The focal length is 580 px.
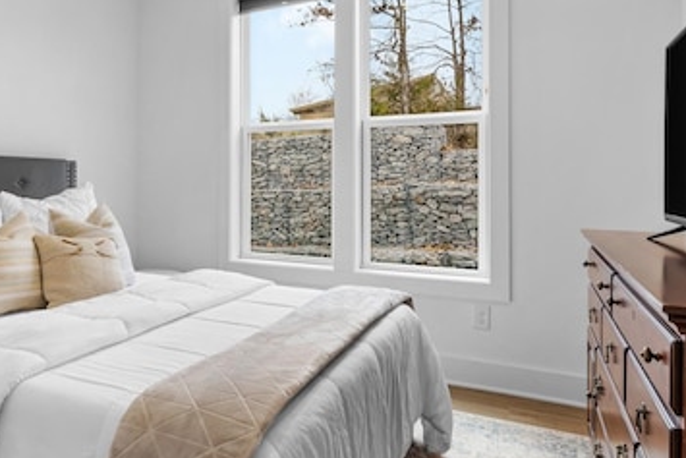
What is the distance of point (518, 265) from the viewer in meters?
3.23

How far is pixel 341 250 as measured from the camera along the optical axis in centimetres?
352

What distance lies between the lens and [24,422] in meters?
1.31

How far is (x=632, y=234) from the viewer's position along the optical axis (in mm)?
2130

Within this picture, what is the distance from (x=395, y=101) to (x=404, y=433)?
2012mm

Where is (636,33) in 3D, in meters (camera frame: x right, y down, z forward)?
(1.33, -0.92, 2.99)

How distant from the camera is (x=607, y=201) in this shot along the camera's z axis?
10.1 ft

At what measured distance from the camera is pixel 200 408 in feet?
4.13

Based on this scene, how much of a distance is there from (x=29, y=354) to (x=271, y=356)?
26.5 inches

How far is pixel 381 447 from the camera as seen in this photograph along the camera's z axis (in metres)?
1.83

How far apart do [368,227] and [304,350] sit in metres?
1.97

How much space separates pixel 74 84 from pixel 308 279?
1.91 m

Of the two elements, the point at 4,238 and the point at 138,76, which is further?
the point at 138,76

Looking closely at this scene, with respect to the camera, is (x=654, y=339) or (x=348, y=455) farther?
(x=348, y=455)

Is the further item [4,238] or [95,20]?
[95,20]

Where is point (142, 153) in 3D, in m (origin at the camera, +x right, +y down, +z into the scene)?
(-1.44, -0.54, 3.96)

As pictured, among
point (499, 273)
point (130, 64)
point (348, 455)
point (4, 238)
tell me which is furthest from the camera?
point (130, 64)

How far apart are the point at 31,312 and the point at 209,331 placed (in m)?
0.73

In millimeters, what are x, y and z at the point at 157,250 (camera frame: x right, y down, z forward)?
(-1319, 150, 3956)

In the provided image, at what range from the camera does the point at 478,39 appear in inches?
132

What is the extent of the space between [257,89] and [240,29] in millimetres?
418

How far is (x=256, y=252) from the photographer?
152 inches

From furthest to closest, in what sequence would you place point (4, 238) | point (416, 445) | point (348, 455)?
point (416, 445)
point (4, 238)
point (348, 455)
